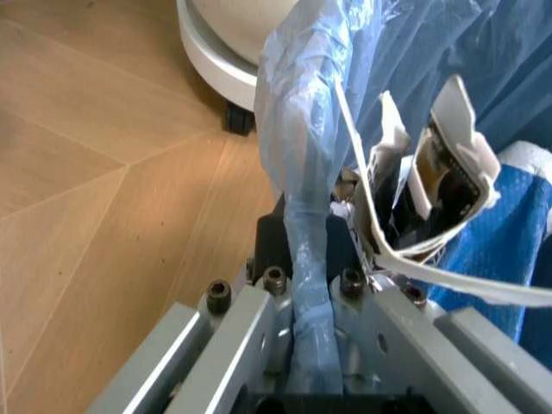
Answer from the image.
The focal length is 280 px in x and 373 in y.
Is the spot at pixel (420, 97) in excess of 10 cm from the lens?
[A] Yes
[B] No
[A]
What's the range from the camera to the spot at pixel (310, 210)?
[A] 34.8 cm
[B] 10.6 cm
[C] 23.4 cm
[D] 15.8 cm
[B]
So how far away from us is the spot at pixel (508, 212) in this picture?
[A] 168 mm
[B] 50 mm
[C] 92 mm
[A]
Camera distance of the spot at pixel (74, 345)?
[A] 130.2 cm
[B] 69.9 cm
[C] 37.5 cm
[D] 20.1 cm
[C]
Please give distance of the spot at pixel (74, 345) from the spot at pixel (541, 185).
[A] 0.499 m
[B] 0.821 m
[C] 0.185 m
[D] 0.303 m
[A]
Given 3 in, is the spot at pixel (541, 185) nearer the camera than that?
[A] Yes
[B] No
[B]
